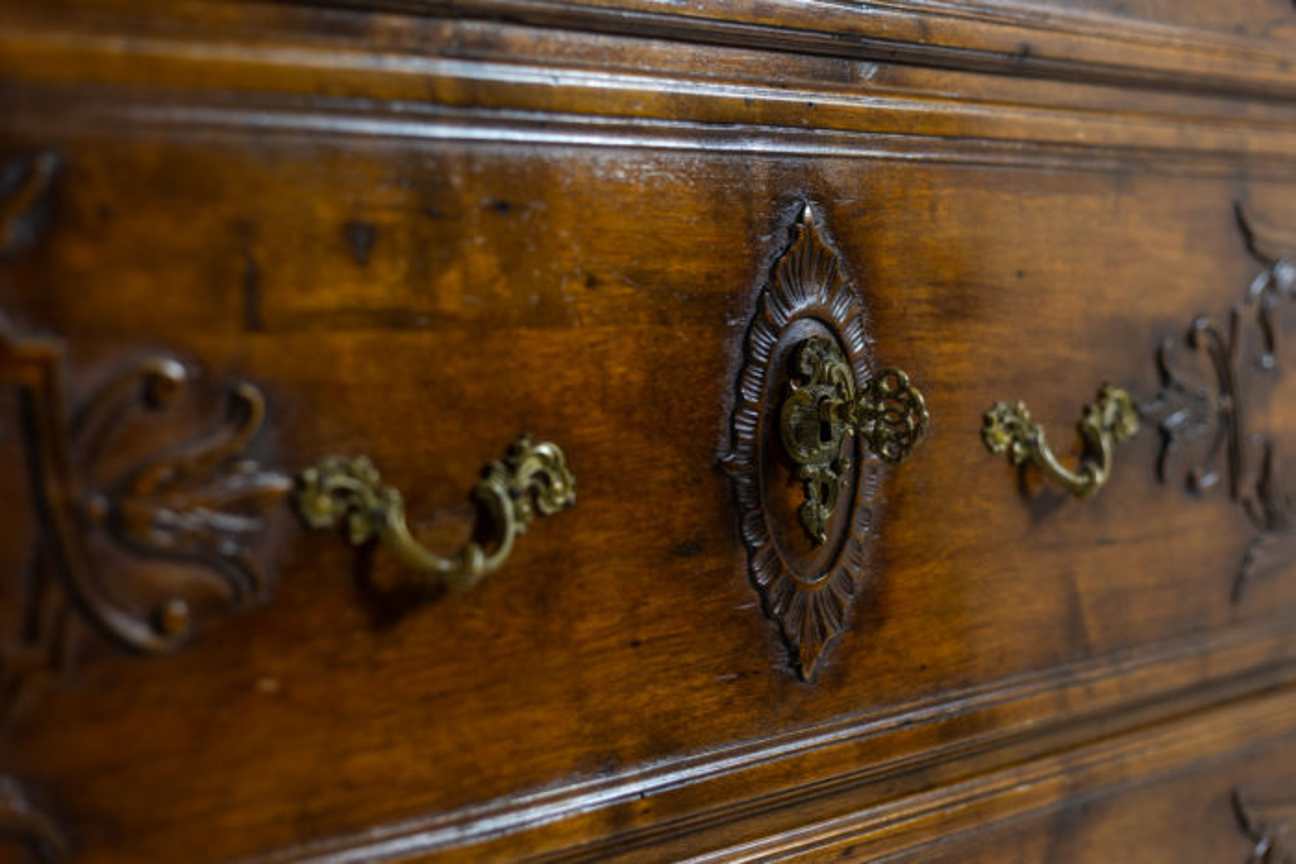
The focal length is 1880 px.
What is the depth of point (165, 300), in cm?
47.4
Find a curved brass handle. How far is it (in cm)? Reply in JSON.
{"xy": [387, 507], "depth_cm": 49.8}
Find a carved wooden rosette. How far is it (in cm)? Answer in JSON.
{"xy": [769, 469], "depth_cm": 58.3}
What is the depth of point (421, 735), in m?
0.518
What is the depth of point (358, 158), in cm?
49.8
